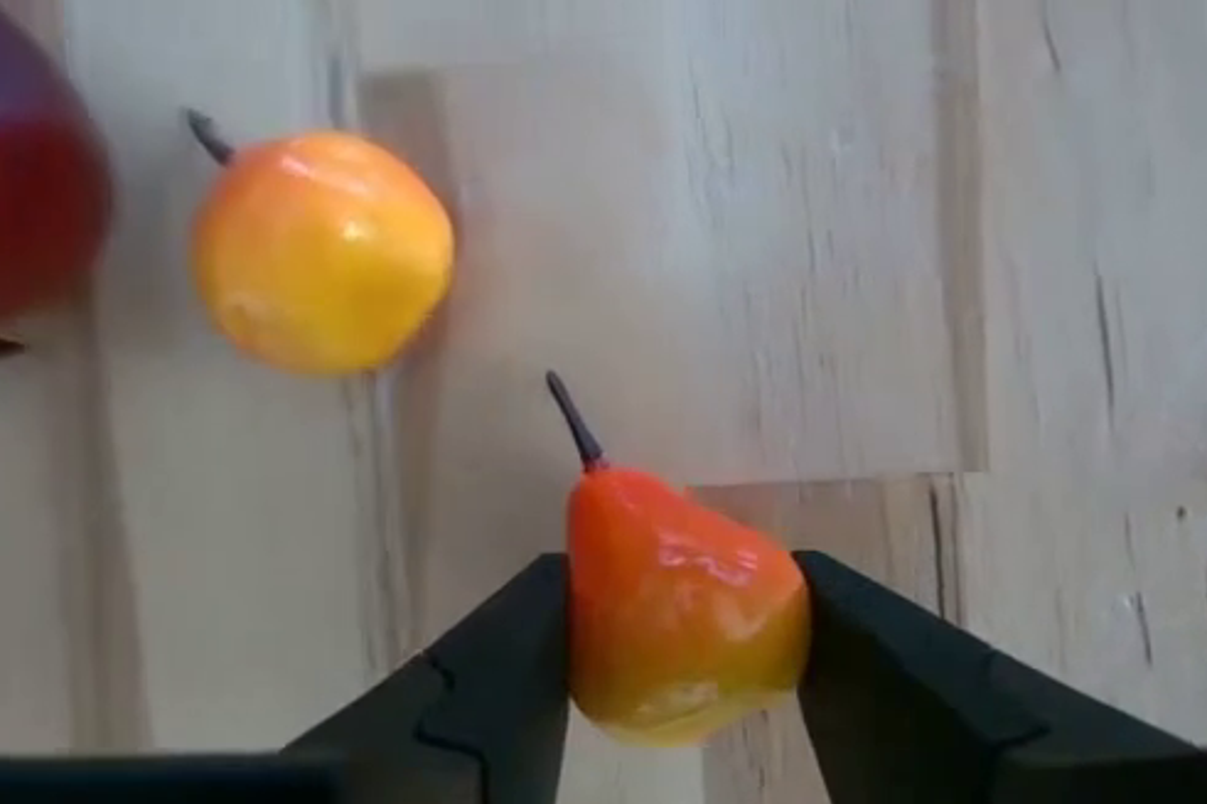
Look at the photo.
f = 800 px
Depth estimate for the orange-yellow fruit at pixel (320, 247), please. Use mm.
92 mm
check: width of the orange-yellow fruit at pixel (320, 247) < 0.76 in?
no
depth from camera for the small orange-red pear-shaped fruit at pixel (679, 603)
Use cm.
8.9 cm
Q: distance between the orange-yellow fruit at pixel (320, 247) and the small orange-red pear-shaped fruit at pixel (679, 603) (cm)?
5.8 cm
